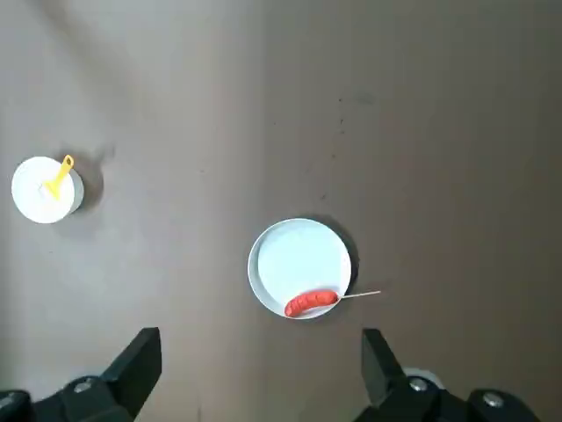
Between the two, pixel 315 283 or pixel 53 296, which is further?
pixel 53 296

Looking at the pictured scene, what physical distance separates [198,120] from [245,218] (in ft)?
0.65

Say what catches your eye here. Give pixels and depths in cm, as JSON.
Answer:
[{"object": "plate", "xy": [299, 259], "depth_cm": 62.0}, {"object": "oil brush", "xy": [59, 178], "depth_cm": 60.4}, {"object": "sausages", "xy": [311, 301], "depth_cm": 60.4}, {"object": "bowl", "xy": [39, 195], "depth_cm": 62.2}]

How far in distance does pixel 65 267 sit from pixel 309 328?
0.49 m

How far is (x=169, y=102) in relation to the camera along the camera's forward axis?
24.25 inches

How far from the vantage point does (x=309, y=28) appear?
58.4cm

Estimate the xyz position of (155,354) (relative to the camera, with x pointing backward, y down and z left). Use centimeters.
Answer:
(-13.4, 5.6, 5.0)

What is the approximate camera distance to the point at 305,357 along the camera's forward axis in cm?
64.1

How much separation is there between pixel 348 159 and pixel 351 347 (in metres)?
0.35

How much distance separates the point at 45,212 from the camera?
0.62 meters

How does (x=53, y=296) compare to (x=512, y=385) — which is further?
(x=53, y=296)

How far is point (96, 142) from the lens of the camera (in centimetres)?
63.4

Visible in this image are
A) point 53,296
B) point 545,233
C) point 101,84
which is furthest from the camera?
point 53,296

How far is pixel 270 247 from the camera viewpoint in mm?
622

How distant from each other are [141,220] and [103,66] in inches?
11.44

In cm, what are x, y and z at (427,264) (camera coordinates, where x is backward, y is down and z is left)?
(-60.6, 9.2, -25.9)

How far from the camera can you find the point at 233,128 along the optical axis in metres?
0.61

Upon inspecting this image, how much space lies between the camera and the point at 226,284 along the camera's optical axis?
64.0cm
